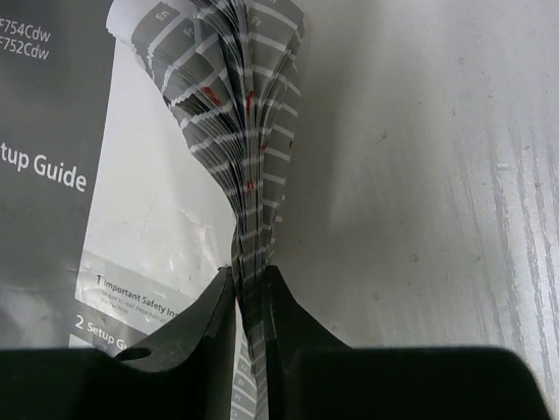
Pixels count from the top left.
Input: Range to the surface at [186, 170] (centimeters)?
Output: Roughly 17.0 cm from the viewpoint.
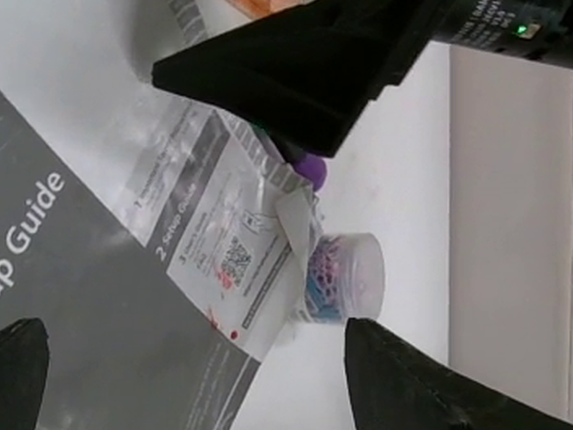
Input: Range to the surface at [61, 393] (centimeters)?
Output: Roughly 23.4 cm from the viewpoint.
